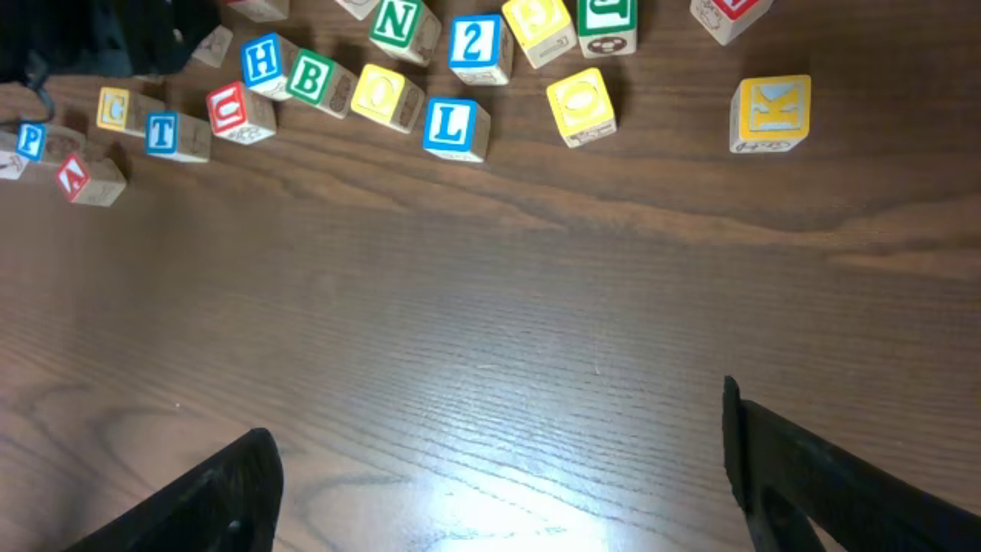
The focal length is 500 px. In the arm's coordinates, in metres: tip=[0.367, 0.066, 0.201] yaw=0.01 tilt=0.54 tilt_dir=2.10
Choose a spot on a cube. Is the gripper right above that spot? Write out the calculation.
Cube: at (771, 100)
Going straight down, the gripper lands at: (588, 344)
Gap right in the image ≈ 0.090 m
Gap up in the image ≈ 0.123 m
Image right, in the arm's axes = (cos(yaw), sin(yaw)) = (cos(0.01), sin(0.01)) = (1.000, 0.010)
Image up, in the arm's axes = (-sin(yaw), cos(yaw)) = (-0.010, 1.000)
Move = gap right × image right + gap up × image up = 0.090 × (1.000, 0.010) + 0.123 × (-0.010, 1.000) = (0.089, 0.124) m
New position = tip + move = (0.367, 0.066) + (0.089, 0.124) = (0.456, 0.190) m
Distance to move = √(0.089² + 0.124²) = 0.153 m
Lined up (within 0.02 m)? 0.153 ≥ 0.02, so no
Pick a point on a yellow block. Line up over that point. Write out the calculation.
Yellow block: at (379, 83)
Going straight down, the gripper lands at: (588, 344)
Gap right in the image ≈ -0.119 m
Gap up in the image ≈ 0.155 m
Image right, in the arm's axes = (cos(yaw), sin(yaw)) = (cos(0.01), sin(0.01)) = (1.000, 0.010)
Image up, in the arm's axes = (-sin(yaw), cos(yaw)) = (-0.010, 1.000)
Move = gap right × image right + gap up × image up = -0.119 × (1.000, 0.010) + 0.155 × (-0.010, 1.000) = (-0.121, 0.154) m
New position = tip + move = (0.367, 0.066) + (-0.121, 0.154) = (0.246, 0.220) m
Distance to move = √((-0.121)² + 0.154²) = 0.196 m
Lined up already (within 0.02 m)? 0.196 ≥ 0.02, so no
